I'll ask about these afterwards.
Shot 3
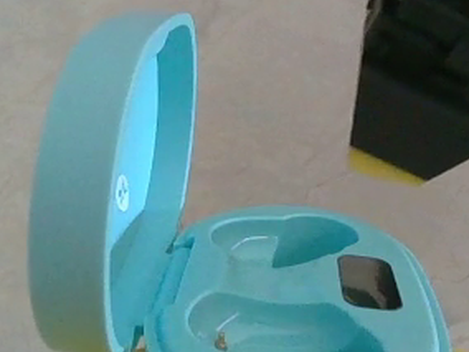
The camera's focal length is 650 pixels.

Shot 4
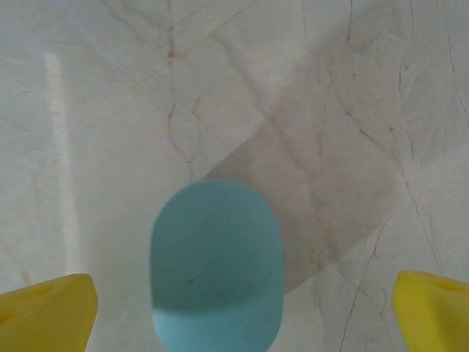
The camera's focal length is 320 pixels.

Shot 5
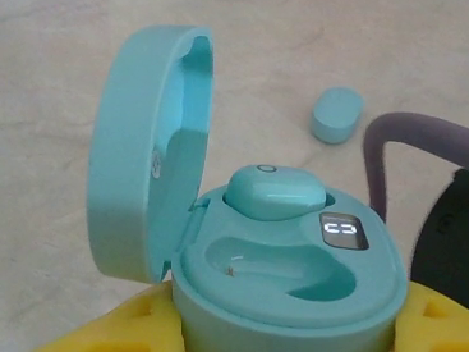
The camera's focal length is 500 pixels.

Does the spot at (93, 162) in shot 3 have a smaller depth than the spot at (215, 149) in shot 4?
yes

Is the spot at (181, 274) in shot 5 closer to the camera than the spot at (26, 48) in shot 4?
yes

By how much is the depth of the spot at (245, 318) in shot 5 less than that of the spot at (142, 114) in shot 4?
45 millimeters

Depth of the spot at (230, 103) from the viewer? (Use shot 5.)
approx. 482 millimeters

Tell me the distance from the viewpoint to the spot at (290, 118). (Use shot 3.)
approx. 408 millimeters

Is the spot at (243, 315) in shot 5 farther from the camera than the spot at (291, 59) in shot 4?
no

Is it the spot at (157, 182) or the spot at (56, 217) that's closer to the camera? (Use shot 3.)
the spot at (56, 217)

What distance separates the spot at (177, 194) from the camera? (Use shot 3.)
approx. 116 millimeters

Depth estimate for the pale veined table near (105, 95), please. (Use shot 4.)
approx. 115 millimeters

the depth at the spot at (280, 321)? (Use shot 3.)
approx. 84 millimeters

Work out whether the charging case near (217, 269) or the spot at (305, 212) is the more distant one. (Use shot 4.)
the spot at (305, 212)

